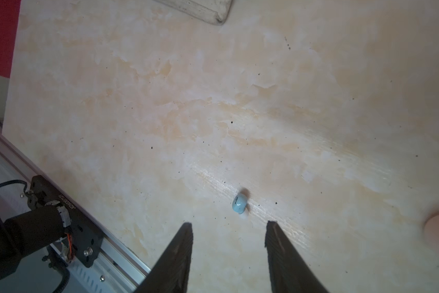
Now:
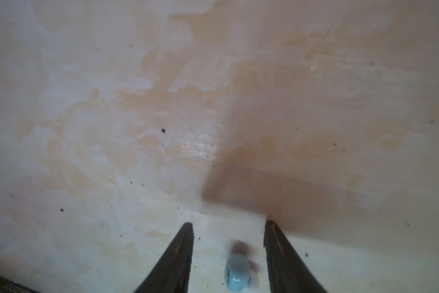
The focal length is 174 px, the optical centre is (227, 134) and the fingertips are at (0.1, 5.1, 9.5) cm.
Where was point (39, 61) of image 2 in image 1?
[192, 79]
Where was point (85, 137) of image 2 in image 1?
[193, 114]
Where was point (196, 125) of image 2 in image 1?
[247, 125]
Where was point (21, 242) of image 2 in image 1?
[105, 163]
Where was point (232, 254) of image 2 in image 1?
[240, 193]
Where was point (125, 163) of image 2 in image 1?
[205, 131]
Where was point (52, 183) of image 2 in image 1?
[157, 131]
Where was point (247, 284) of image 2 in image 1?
[243, 210]
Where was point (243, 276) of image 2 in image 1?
[243, 202]
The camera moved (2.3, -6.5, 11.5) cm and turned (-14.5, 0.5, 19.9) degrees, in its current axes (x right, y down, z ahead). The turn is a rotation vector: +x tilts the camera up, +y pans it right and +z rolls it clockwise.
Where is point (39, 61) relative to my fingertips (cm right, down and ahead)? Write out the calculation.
Same point in image 1: (192, 79)
Lens distortion: small
Without the rotation = (192, 79) rotated by (14.5, -0.5, -19.9) degrees = (160, 44)
Parallax in x = 160 - 39 = 121 px
Pixels from centre = 160 - 227 = -67 px
Depth = (focal length * move right - pixels from centre * move ahead) / parallax = (174 * 2.3 - (-67) * 11.5) / 121 = (400.2 - (-770.5)) / 121 = 1170.7 / 121 = 9.7 cm
Right of the camera ≈ -10.5 cm
Down from the camera ≈ -3.7 cm
From the fingertips = (right, down, depth) - fingertips = (-10.5, -3.7, 9.7) - (0.1, 5.1, 9.5) = (-10.6, -8.8, 0.2) cm
Between the fingers? no
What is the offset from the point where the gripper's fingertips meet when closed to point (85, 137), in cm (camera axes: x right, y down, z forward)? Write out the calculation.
Same point in image 1: (193, 114)
Lens distortion: small
Without the rotation = (193, 114) rotated by (14.5, -0.5, -19.9) degrees = (177, 82)
Parallax in x = 177 - 85 = 92 px
Pixels from centre = 177 - 227 = -50 px
Depth = (focal length * move right - pixels from centre * move ahead) / parallax = (174 * 2.3 - (-50) * 11.5) / 92 = (400.2 - (-575)) / 92 = 975.2 / 92 = 10.6 cm
Right of the camera = (x - centre x) * depth / focal length = (85 - 227) * 10.6 / 174 = -8.7 cm
Down from the camera = (y - centre y) * depth / focal length = (137 - 134) * 10.6 / 174 = 0.2 cm
From the fingertips = (right, down, depth) - fingertips = (-8.7, 0.2, 10.6) - (0.1, 5.1, 9.5) = (-8.8, -4.9, 1.1) cm
Between the fingers? no
